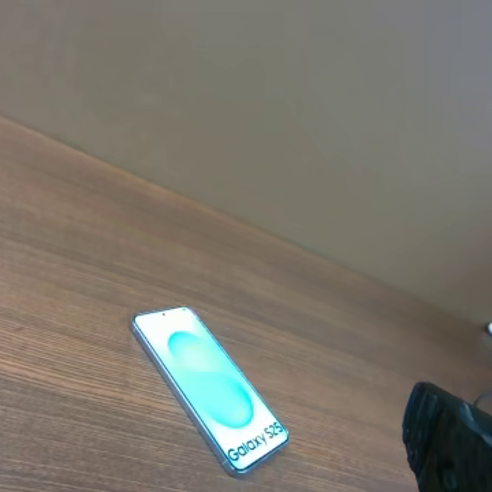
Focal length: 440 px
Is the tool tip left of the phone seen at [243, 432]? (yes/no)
yes
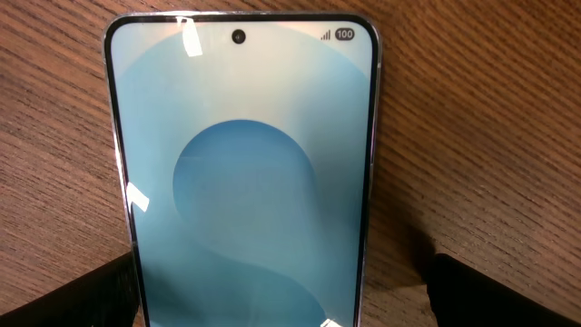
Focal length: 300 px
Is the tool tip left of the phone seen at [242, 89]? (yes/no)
no
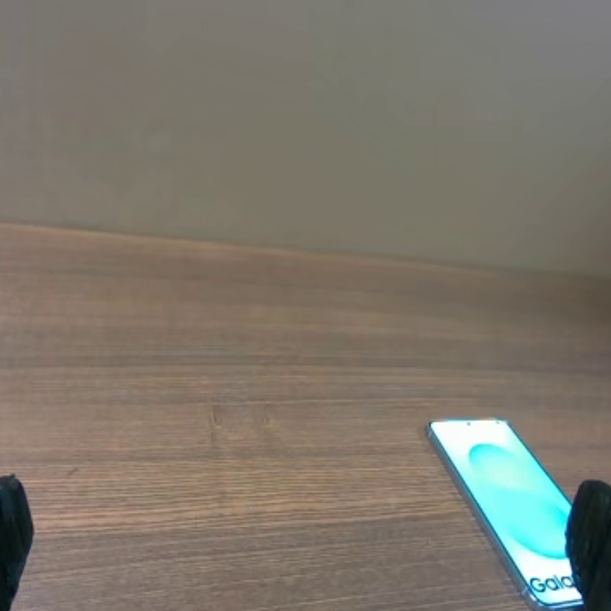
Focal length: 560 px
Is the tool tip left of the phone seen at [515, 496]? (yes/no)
yes
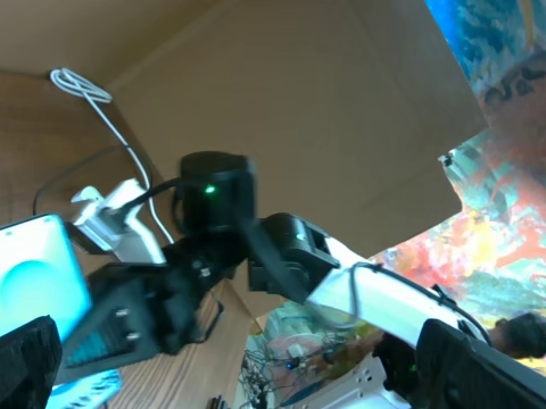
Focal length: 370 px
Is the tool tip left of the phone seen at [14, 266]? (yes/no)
no
